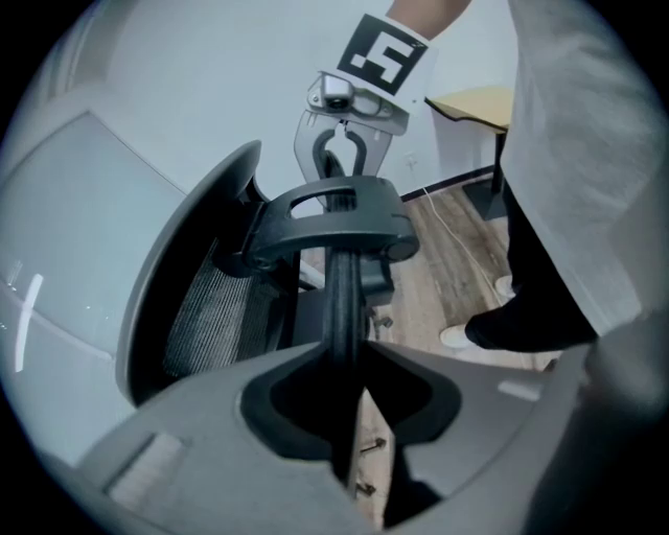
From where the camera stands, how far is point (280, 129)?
30.52 inches

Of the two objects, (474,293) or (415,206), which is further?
(415,206)

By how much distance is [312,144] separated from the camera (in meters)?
0.14

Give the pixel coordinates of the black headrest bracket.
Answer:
[335,221]

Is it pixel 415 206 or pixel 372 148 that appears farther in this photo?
pixel 415 206

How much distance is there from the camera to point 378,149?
14.8 cm

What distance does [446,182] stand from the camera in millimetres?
1155

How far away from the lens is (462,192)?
3.572 ft

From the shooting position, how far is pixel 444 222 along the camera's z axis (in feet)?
3.58

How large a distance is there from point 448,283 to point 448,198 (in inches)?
31.38

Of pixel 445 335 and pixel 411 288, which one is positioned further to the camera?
pixel 411 288

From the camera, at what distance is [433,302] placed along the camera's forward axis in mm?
918

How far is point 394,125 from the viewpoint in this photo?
4.89 inches

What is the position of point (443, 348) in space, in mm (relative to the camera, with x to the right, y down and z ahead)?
(629, 481, 767)

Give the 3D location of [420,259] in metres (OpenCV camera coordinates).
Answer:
(0.620, -0.056, 1.089)

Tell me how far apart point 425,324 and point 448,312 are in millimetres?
161

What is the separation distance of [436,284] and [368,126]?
1.07 meters

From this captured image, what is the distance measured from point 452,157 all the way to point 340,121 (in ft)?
4.81
